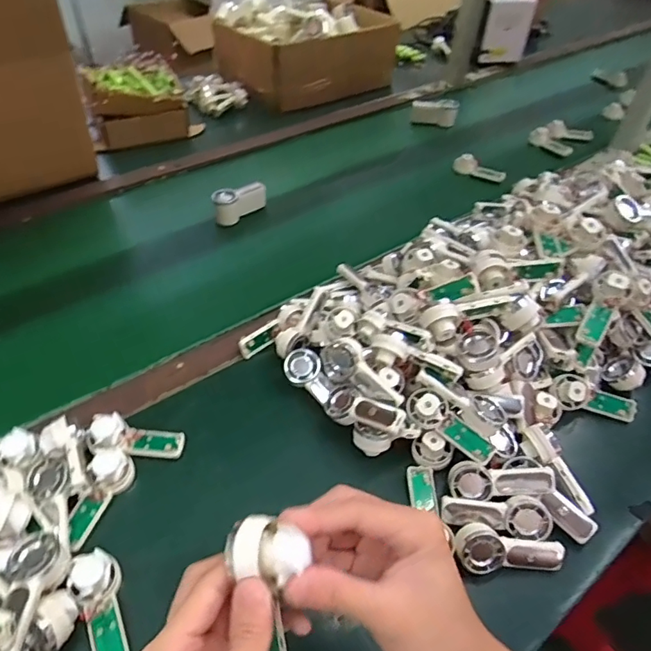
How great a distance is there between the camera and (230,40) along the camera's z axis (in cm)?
111.9

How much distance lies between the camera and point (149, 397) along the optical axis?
55.0 cm

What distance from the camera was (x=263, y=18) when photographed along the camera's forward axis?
1.113 meters

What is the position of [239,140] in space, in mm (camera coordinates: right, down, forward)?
(-192, -407, 1112)

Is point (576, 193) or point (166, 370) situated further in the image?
point (576, 193)

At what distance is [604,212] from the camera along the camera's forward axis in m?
0.686

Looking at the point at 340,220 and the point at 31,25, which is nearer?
the point at 31,25

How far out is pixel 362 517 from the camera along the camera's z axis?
27.5 centimetres

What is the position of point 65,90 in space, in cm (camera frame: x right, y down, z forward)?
(-40.1, -36.0, 76.3)

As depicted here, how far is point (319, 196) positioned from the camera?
1.118m

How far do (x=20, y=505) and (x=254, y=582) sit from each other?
25.3 centimetres

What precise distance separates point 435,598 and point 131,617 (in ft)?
0.988

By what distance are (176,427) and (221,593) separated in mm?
283

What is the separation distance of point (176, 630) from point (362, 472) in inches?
12.48

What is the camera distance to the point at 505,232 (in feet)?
1.923

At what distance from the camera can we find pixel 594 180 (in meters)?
0.728

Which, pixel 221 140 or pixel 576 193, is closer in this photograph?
pixel 576 193

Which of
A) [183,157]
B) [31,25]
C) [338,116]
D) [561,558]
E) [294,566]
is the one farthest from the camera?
[338,116]

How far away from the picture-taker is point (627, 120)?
3.408 feet

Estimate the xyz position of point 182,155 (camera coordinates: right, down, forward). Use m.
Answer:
(-0.299, -0.351, 1.038)

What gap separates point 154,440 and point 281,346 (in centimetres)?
17.8

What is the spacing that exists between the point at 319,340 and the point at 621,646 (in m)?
1.079

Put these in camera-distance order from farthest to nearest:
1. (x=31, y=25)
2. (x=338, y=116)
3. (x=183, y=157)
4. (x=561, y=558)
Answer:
(x=338, y=116)
(x=183, y=157)
(x=31, y=25)
(x=561, y=558)
